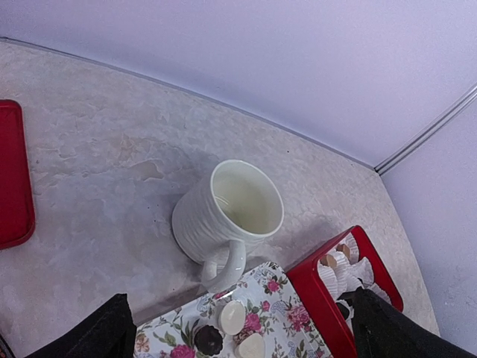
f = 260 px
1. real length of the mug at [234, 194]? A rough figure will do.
121 mm
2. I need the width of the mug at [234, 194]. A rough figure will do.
84 mm
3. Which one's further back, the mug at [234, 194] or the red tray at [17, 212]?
the mug
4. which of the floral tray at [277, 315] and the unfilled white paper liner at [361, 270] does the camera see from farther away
the unfilled white paper liner
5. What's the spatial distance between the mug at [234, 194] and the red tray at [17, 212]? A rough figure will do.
238 mm
